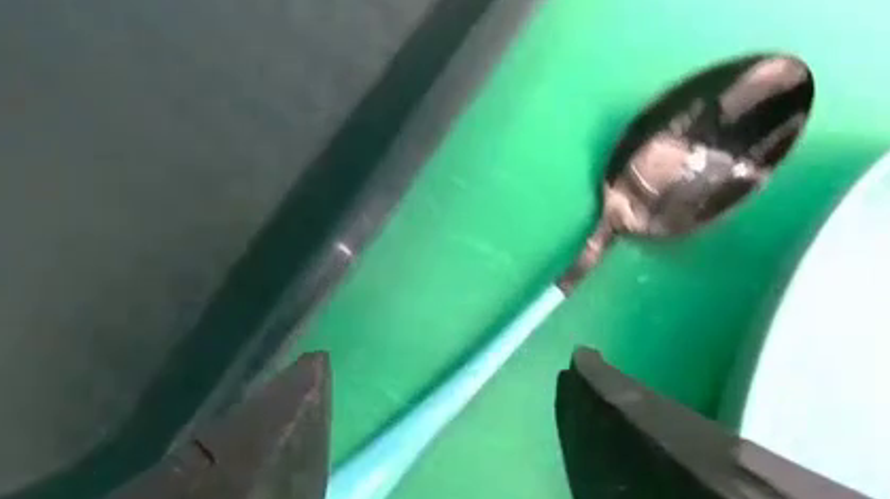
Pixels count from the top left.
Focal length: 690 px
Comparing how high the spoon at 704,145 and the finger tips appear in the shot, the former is higher.
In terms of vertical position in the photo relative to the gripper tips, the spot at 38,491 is further down.
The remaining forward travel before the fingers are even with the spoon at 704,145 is 11 cm.
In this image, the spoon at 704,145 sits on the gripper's right.
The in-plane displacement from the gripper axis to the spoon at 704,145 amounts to 8 cm right and 2 cm up.
